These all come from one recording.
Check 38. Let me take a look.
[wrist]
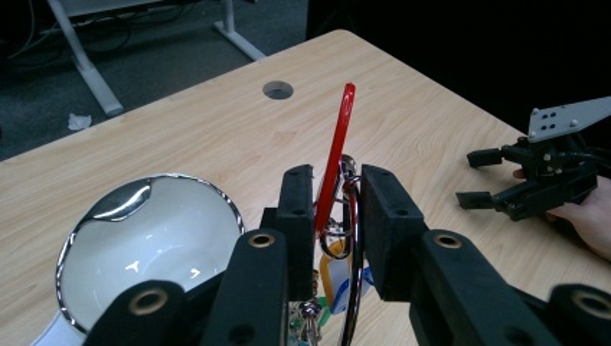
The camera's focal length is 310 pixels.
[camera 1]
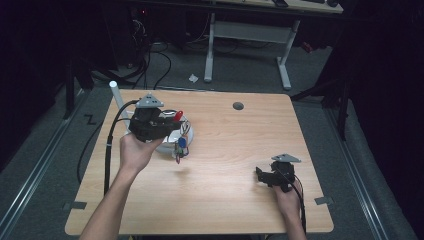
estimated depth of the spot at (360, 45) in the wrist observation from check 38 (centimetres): 62.0
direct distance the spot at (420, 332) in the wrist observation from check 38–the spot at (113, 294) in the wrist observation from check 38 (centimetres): 26.9
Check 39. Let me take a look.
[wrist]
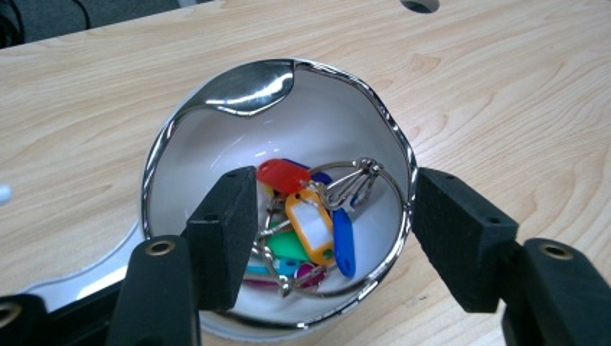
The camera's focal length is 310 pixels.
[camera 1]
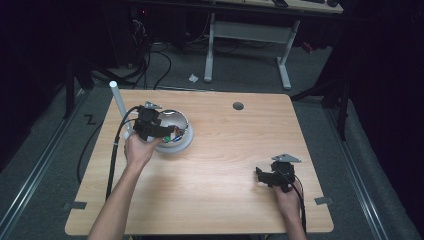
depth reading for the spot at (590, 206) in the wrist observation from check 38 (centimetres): 33.3
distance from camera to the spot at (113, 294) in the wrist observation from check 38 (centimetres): 25.6
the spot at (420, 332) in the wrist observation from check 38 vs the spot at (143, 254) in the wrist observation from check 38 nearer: spot at (420, 332) in the wrist observation from check 38
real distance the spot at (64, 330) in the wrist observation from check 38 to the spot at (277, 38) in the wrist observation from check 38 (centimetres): 184.9
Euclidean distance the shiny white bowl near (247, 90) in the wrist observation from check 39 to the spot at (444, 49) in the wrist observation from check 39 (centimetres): 28.4
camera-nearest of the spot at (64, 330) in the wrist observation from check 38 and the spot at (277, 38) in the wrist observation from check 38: spot at (64, 330) in the wrist observation from check 38
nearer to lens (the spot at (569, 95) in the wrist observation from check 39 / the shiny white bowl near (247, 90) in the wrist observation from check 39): shiny white bowl near (247, 90) in the wrist observation from check 39
